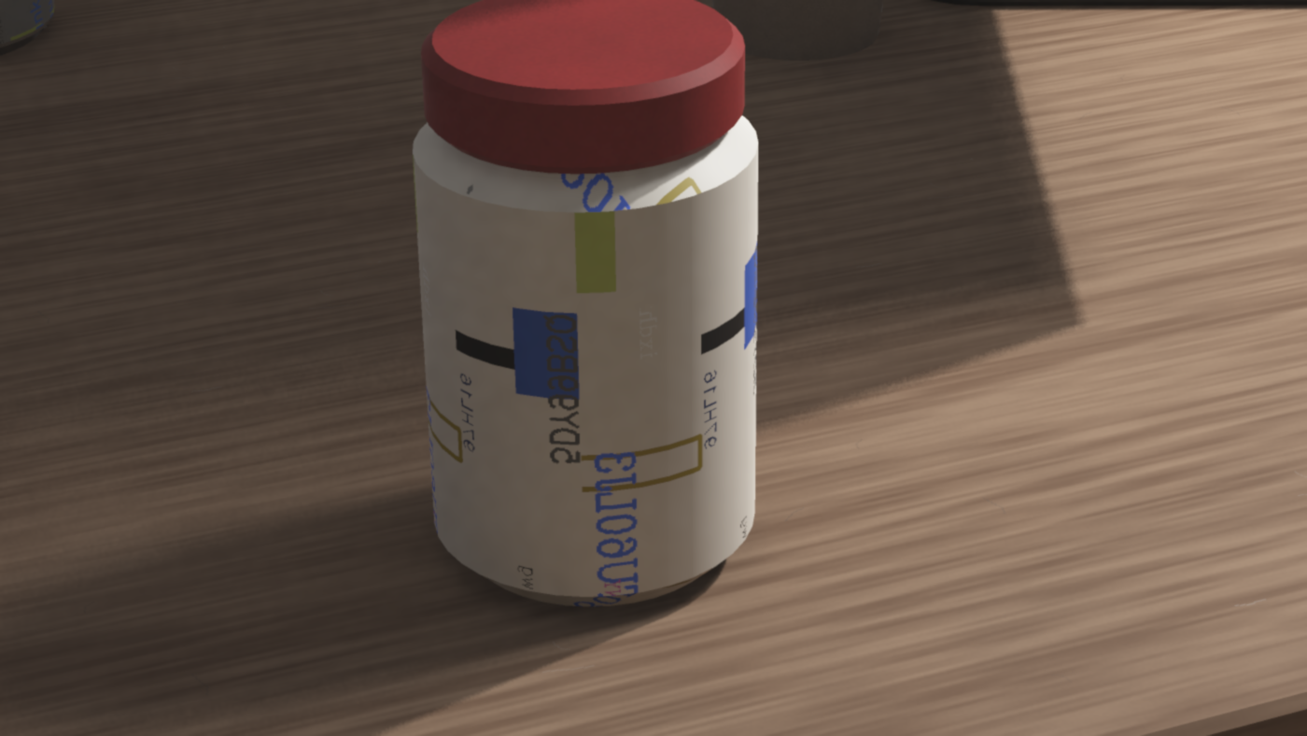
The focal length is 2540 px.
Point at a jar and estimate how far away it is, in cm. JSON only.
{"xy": [588, 293], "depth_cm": 42.8}
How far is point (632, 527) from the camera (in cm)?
45.0
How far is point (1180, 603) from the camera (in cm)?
46.2
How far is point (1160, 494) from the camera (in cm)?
49.7
